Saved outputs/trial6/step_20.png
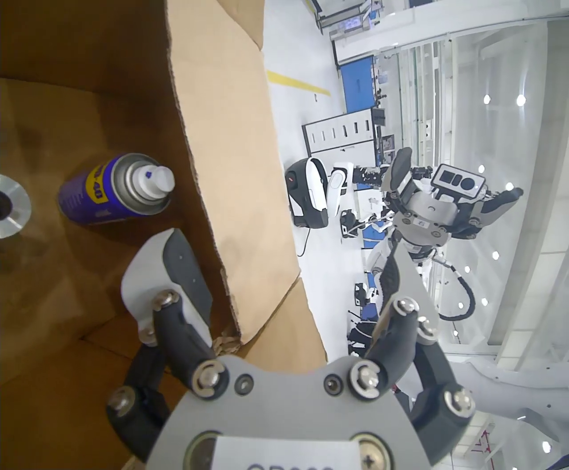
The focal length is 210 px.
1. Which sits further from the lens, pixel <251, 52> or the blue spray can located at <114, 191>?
Pixel <251, 52> is farther.
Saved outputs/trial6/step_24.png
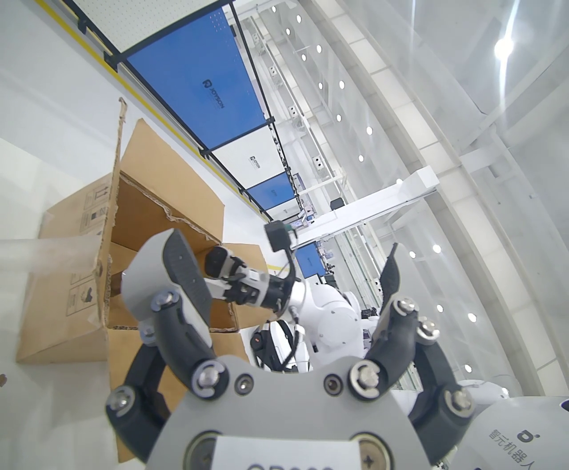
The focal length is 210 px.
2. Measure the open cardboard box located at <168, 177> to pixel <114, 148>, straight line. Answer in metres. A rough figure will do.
1.39 m or so.
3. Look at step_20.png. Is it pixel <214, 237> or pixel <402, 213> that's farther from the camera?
Pixel <402, 213>.
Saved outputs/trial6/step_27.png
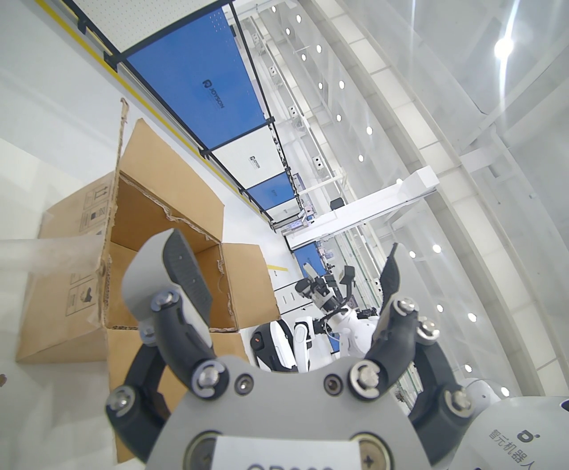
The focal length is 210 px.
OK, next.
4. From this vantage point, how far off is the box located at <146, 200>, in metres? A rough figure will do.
Depth: 0.37 m.
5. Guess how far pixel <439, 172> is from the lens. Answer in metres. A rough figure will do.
I'd say 7.22 m.
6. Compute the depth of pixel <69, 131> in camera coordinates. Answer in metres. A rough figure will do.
Close to 1.04 m.
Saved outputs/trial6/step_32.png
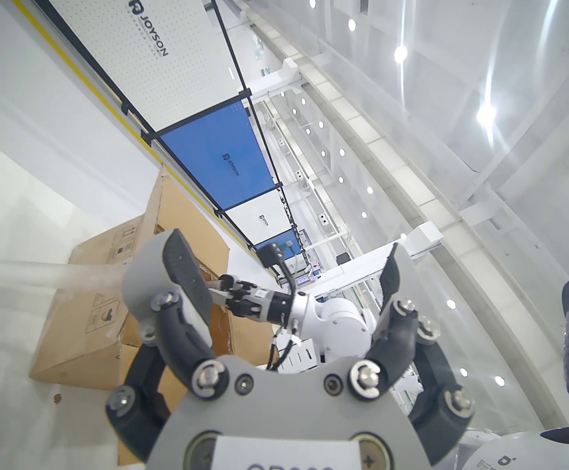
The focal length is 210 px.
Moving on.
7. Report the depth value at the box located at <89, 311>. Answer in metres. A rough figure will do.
Depth: 0.27 m.
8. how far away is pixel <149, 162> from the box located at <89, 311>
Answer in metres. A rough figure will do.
About 2.17 m apart.
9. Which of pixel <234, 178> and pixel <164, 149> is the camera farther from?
It would be pixel <234, 178>.
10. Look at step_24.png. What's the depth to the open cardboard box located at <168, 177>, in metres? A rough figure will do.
0.41 m or so.
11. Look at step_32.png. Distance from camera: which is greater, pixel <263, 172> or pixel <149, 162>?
Probably pixel <263, 172>.
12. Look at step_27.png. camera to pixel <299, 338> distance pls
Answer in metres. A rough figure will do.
2.22 m from the camera.
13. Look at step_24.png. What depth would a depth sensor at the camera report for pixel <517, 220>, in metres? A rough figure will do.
Looks like 6.71 m.
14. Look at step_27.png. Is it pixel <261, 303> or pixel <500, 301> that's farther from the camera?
Pixel <500, 301>, I'd say.
